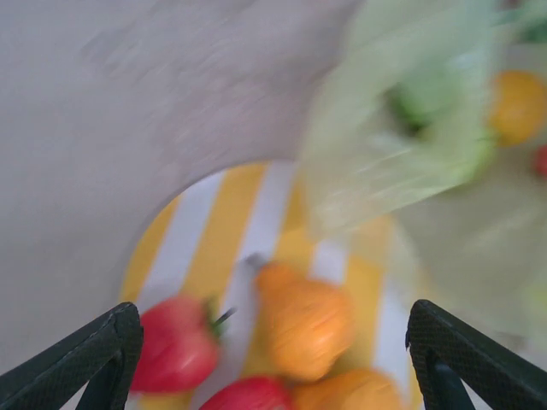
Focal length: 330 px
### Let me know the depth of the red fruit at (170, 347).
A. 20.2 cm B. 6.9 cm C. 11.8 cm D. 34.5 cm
A

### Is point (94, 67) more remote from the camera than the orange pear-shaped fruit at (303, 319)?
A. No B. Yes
B

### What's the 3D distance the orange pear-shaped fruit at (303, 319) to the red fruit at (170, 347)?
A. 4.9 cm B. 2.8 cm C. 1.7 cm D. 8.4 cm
D

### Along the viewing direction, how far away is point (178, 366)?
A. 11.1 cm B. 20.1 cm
B

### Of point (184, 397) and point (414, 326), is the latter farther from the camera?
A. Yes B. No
B

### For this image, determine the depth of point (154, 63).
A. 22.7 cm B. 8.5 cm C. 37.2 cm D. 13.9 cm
C

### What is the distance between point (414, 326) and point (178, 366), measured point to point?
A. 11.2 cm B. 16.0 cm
B

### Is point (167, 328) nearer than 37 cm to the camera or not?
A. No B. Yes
B

